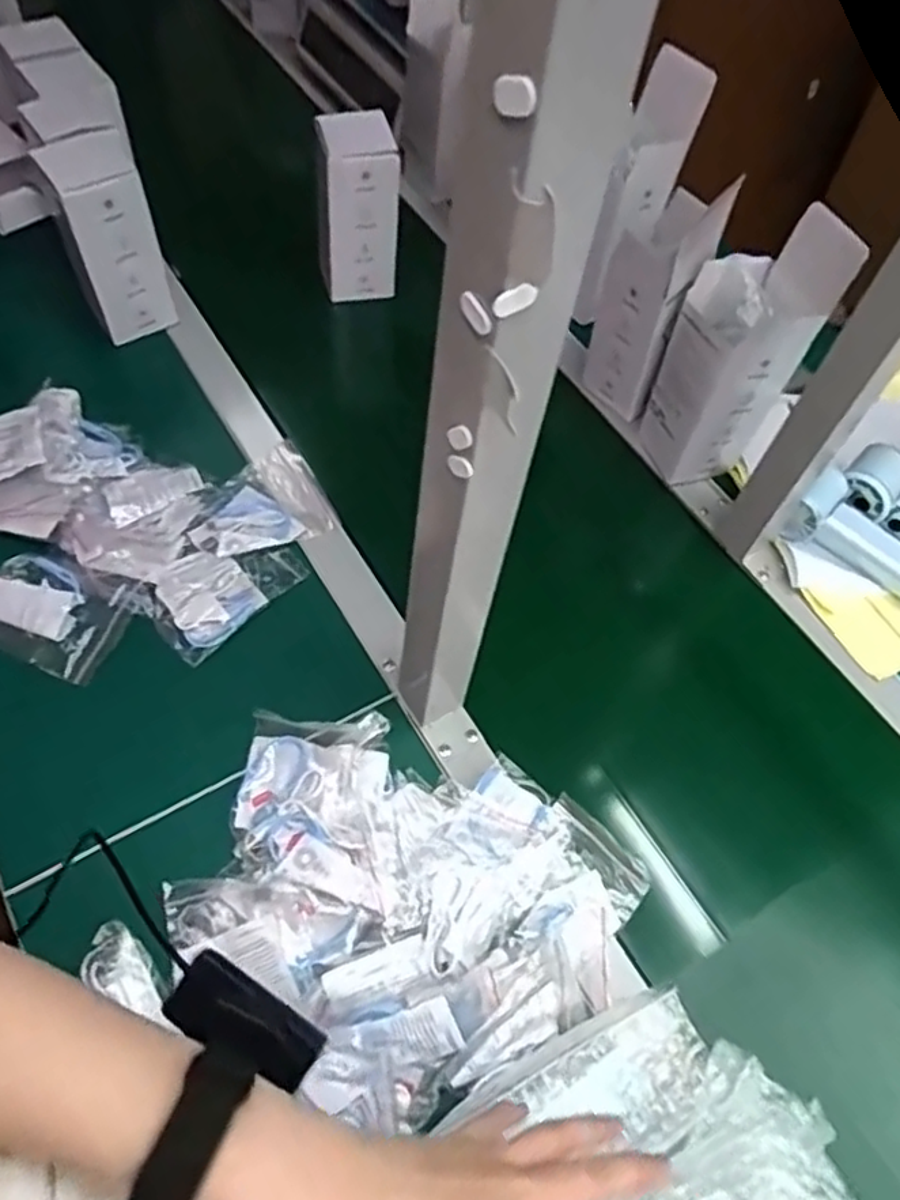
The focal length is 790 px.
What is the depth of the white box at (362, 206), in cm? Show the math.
Endpoints: (356, 111), (362, 302)
True size: about 19.8 cm
Apparent size = sqrt((362 - 356)^2 + (302 - 111)^2) = 191 px
Distance from the camera = focal length * true size / apparent size = 790 * 19.8 / 191 = 81.9 cm
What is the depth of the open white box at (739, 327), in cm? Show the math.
Endpoints: (825, 205), (656, 472)
True size: about 27.9 cm
Apparent size = sqrt((825 - 656)^2 + (472 - 205)^2) = 316 px
Distance from the camera = focal length * true size / apparent size = 790 * 27.9 / 316 = 69.8 cm
